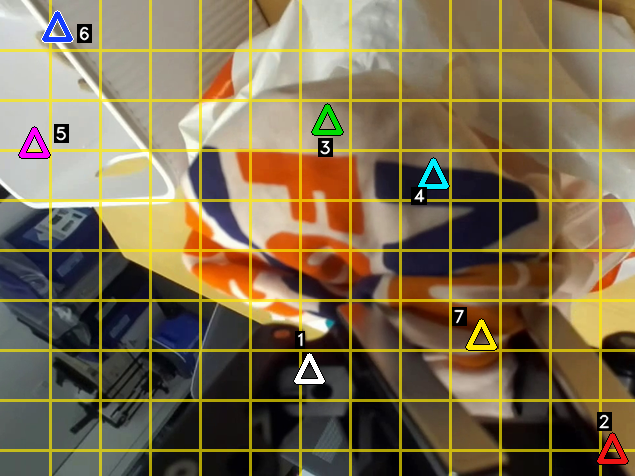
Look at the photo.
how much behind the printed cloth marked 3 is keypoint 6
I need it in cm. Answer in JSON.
{"answer_cm": 17}
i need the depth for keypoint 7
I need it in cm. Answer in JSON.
{"answer_cm": 11}
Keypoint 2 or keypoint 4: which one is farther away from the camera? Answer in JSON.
{"answer": "keypoint 4"}
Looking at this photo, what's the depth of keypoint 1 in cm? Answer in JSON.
{"answer_cm": 11}
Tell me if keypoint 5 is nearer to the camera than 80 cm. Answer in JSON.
{"answer": true}
